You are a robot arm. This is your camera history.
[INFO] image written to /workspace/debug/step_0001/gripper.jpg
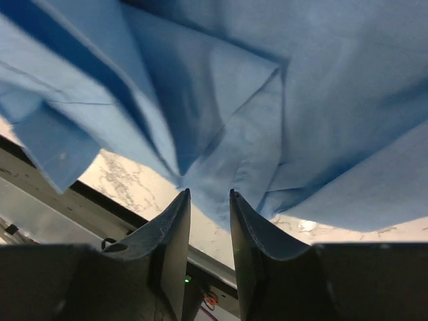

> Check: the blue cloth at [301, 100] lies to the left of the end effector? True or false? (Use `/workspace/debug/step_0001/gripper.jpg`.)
False
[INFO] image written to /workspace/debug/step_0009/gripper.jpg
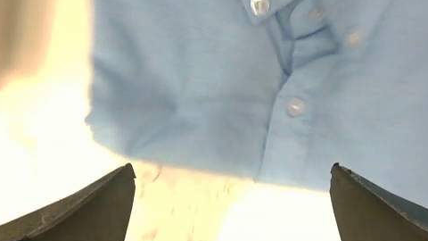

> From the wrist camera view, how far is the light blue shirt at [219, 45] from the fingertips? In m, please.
0.128
